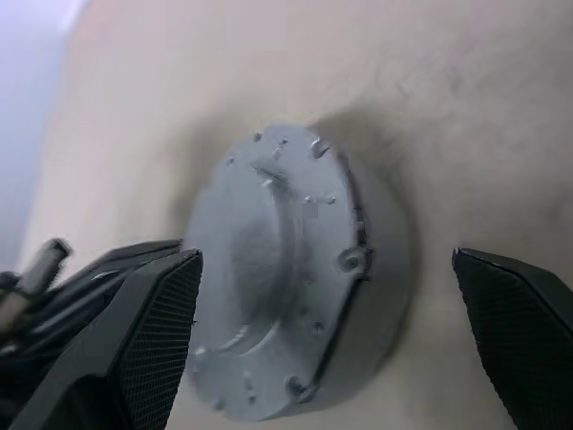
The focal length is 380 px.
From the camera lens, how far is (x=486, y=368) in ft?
0.274

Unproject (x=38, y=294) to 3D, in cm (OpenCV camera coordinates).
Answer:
(-10.3, 3.3, 15.5)

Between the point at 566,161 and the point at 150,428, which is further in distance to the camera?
the point at 566,161

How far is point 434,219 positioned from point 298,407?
0.066 m

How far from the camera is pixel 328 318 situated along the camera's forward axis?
0.293 feet

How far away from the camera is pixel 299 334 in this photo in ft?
0.303

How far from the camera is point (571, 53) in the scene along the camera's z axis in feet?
0.340

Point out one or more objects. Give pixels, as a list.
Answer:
- motor housing (378, 306)

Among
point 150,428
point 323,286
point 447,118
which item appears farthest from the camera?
point 447,118

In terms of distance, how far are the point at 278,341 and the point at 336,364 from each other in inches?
0.74

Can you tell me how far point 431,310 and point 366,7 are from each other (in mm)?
131

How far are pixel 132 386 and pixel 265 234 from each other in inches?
2.34

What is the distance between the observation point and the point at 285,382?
0.303ft

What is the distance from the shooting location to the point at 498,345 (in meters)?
0.079

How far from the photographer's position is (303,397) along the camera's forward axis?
3.58 inches

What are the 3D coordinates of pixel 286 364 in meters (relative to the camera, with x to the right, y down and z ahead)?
(0.000, 0.037, 0.093)

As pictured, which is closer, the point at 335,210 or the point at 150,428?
the point at 150,428

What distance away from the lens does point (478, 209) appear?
0.353 feet
